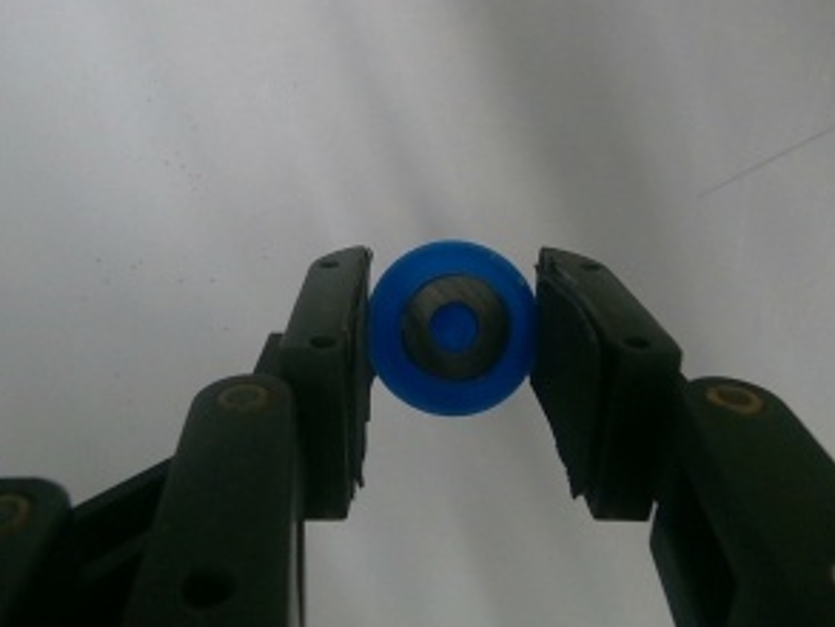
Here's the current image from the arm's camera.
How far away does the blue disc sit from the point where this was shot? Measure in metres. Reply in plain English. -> Approximately 0.090 m.
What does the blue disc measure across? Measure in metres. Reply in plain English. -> I'd estimate 0.024 m.
